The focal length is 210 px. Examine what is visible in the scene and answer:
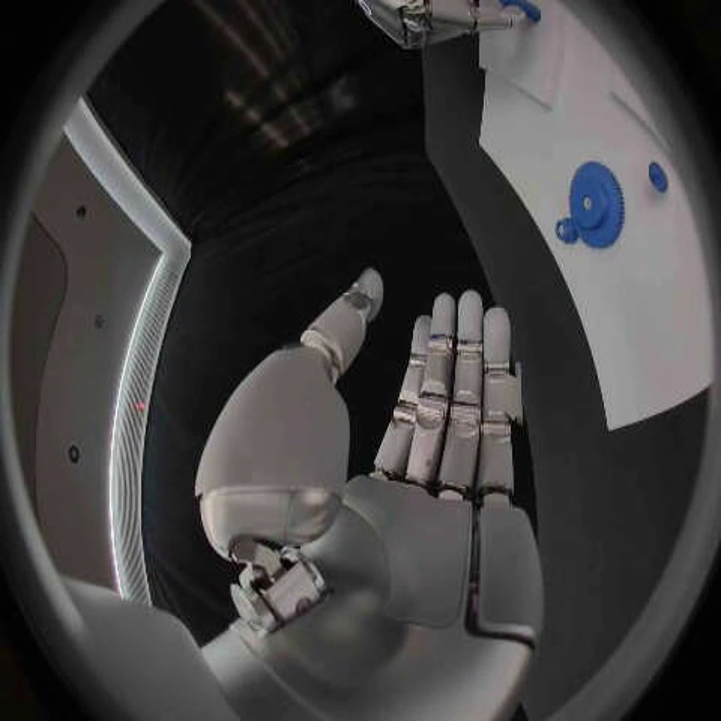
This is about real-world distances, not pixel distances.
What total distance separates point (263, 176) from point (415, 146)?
2.903 ft

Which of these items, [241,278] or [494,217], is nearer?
[494,217]

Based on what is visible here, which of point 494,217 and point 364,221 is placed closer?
point 494,217

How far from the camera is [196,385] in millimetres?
798

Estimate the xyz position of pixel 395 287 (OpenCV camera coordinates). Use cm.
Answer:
(11.5, -20.7, 70.1)

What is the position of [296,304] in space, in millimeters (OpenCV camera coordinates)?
(-261, -179, 771)

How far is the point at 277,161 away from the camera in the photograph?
2.949 feet

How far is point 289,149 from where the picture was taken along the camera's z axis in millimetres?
859

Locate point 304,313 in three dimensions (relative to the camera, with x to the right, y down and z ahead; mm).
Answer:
(-224, -146, 752)

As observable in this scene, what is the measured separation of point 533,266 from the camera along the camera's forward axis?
0.217 meters

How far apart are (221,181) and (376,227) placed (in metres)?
1.000

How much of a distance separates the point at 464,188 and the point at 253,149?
44.02 inches

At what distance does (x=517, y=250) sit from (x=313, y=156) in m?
1.168

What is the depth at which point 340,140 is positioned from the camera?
34.39 inches

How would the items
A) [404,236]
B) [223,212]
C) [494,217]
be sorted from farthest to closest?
[223,212], [404,236], [494,217]

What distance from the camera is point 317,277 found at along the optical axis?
0.784 meters

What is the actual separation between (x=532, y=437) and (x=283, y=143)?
1.389m

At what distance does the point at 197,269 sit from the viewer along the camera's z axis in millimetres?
1042

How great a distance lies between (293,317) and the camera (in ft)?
2.484

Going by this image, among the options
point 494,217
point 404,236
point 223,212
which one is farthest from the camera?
point 223,212

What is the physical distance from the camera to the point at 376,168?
89.9 centimetres

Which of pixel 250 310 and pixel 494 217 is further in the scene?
pixel 250 310

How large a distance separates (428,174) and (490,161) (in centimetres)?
73.5
